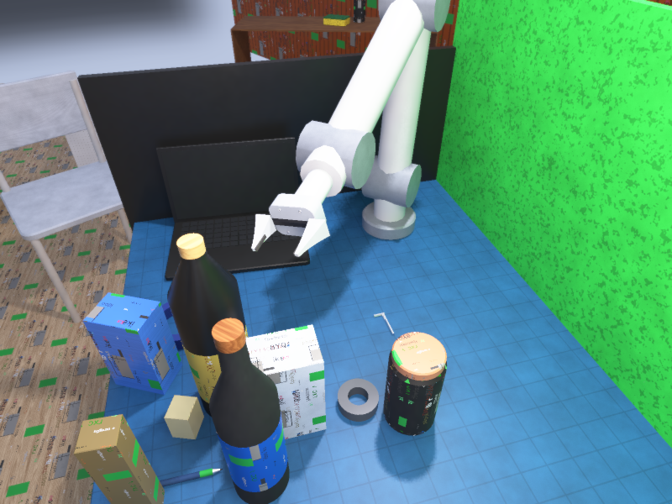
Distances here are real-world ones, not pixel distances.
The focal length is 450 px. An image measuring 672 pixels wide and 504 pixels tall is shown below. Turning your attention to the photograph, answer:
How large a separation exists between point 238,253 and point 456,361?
0.505 m

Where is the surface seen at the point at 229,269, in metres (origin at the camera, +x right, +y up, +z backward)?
(-0.223, -0.036, -0.938)

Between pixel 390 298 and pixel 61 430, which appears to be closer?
pixel 390 298

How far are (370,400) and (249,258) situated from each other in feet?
1.397

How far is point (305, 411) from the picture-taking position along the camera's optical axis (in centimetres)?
62.5

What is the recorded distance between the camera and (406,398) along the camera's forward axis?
601mm

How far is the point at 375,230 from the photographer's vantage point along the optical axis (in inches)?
40.38

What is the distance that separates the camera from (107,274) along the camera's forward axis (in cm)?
210.5

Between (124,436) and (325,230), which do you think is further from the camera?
(325,230)

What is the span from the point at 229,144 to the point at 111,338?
51.1 cm

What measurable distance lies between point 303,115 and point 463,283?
523mm

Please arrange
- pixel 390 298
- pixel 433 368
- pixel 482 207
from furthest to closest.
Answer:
pixel 482 207 → pixel 390 298 → pixel 433 368

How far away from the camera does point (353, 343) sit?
0.797 metres

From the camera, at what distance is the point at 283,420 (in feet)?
2.050

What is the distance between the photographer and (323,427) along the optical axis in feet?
2.176

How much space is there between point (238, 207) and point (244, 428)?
689 millimetres

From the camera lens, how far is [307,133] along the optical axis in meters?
0.742

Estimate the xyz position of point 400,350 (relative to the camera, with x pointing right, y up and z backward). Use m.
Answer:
(0.086, -0.132, -0.597)

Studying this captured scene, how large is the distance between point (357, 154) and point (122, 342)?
454 mm

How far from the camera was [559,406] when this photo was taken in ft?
2.288

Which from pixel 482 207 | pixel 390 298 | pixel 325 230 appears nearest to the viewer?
pixel 325 230

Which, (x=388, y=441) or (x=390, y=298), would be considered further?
(x=390, y=298)

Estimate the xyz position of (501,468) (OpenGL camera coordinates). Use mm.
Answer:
(231, -301, -623)
